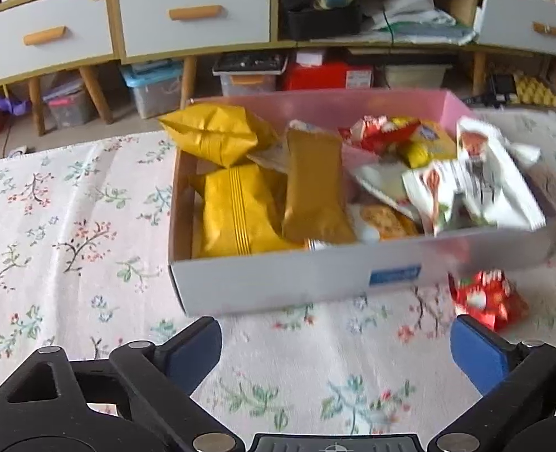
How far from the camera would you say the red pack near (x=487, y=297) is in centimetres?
20.2 cm
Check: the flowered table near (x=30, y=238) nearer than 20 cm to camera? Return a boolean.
false
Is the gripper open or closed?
It is open.
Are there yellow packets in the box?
Yes, there are yellow packets inside the box.
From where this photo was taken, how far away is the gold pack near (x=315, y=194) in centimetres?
24.3 cm
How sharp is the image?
Somewhat soft and blurry.
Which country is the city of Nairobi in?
Nairobi is in Kenya.
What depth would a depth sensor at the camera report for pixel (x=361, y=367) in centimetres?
21.4 cm
